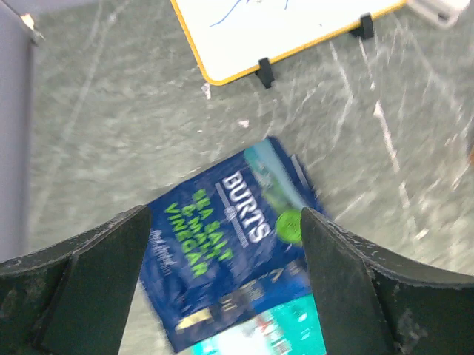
Which is nearer to bumping into the bottom border of the picture: the teal packet located at [285, 328] or the blue packet located at [223, 245]?

the teal packet

If the photo were rotated 90 degrees clockwise, which would be further right: the teal packet located at [285, 328] or the blue packet located at [223, 245]?

the blue packet

